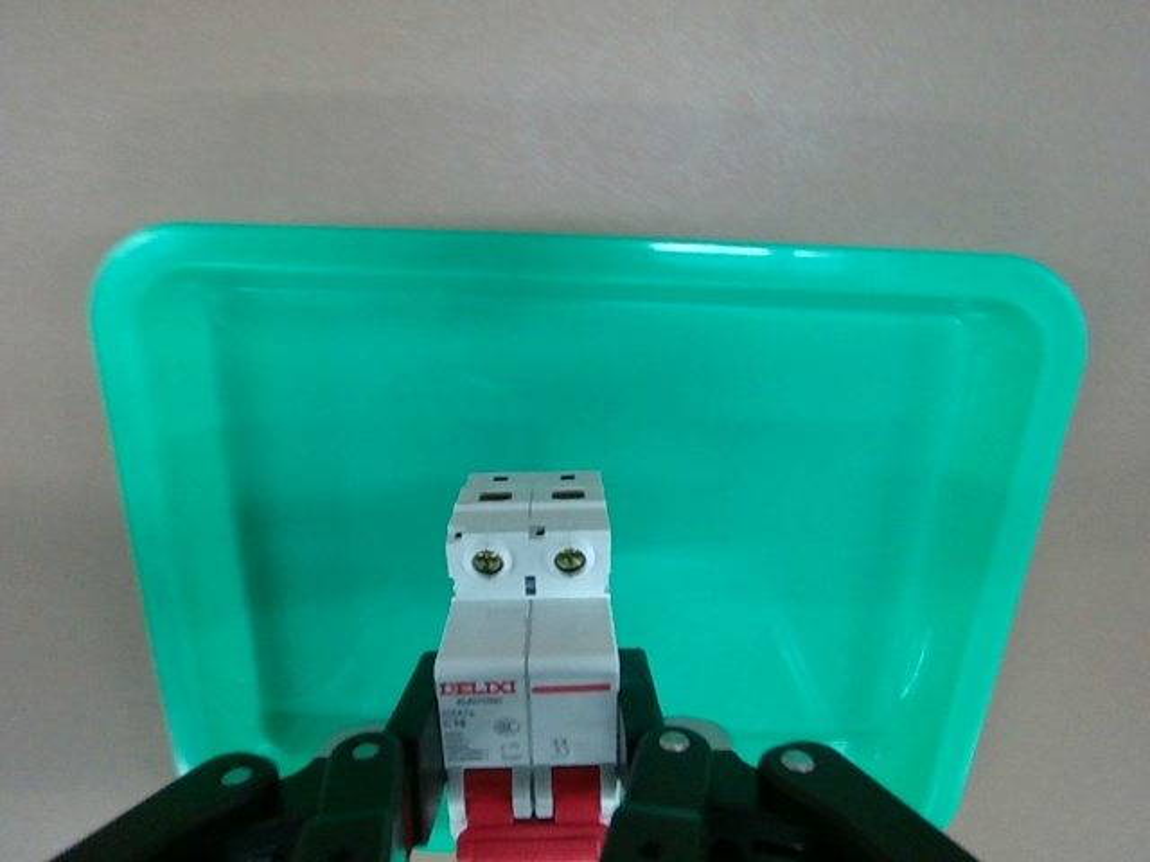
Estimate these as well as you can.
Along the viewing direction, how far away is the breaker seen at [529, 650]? ~13.7cm
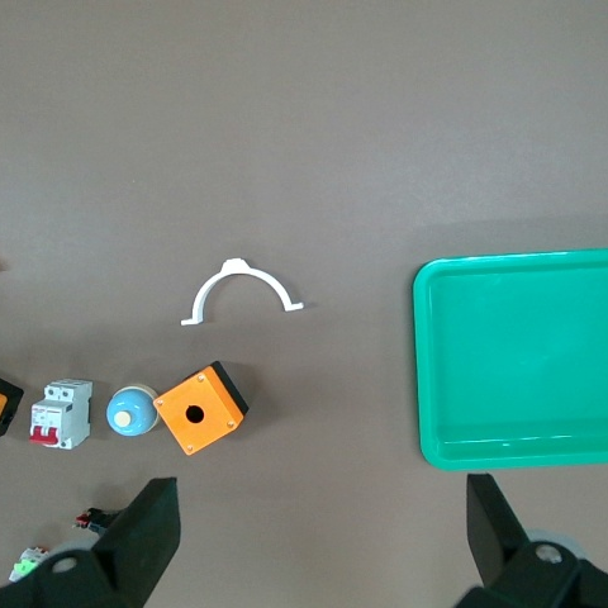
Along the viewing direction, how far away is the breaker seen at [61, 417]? ~57.1cm
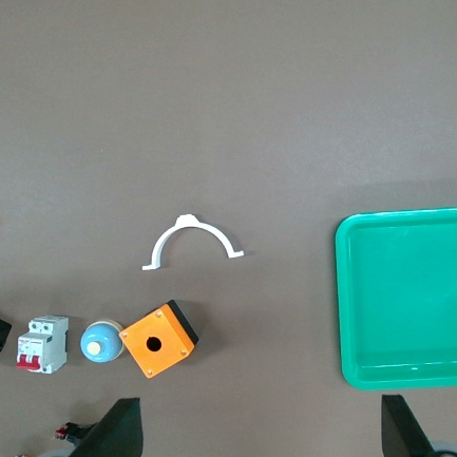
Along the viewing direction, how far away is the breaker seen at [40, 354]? ~57.1cm
